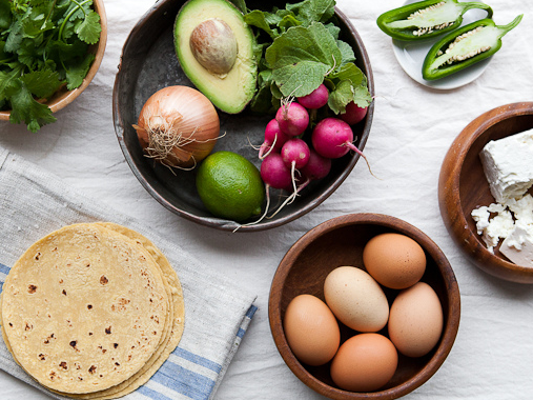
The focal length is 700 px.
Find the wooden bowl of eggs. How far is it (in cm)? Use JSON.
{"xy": [364, 307], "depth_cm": 54.6}
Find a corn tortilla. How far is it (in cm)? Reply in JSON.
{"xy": [91, 310], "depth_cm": 57.7}
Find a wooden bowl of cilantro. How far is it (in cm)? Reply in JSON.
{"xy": [12, 27], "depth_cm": 53.9}
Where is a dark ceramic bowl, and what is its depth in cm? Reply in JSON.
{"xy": [234, 128], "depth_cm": 58.0}
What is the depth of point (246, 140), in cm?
58.0
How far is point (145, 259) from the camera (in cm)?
57.0
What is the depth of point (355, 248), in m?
0.59
